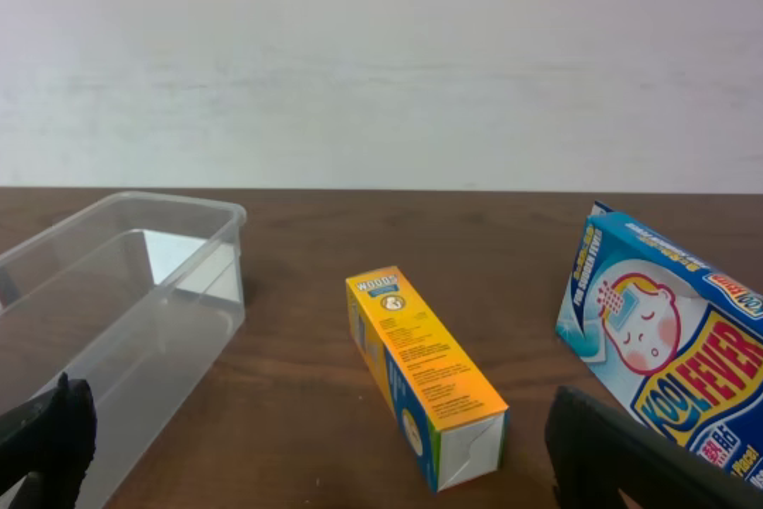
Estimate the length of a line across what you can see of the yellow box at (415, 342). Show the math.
Actual size ≈ 14.6 cm
Endpoints: (378, 270), (483, 474)
Size in the image = sqrt((483 - 378)^2 + (474 - 270)^2) = 229 px
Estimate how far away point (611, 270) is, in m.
0.297
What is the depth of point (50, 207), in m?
0.612
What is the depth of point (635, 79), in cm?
50.1
